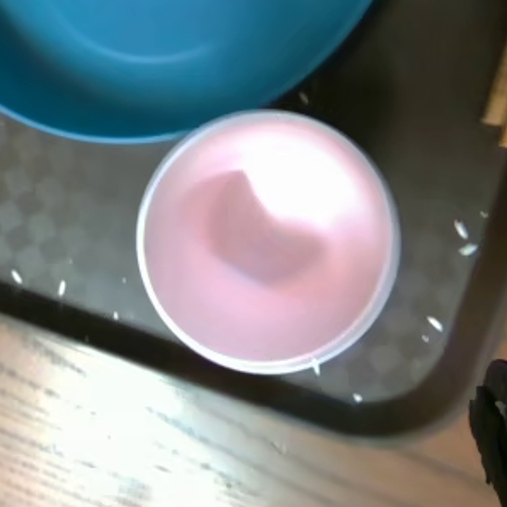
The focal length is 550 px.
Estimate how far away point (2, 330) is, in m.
0.27
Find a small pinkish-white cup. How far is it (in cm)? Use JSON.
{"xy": [269, 223], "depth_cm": 24.4}
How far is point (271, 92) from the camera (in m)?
0.21
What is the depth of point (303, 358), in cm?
16.4
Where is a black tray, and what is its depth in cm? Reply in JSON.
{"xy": [22, 196], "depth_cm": 26.4}
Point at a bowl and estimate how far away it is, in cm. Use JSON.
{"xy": [128, 22], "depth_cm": 25.4}
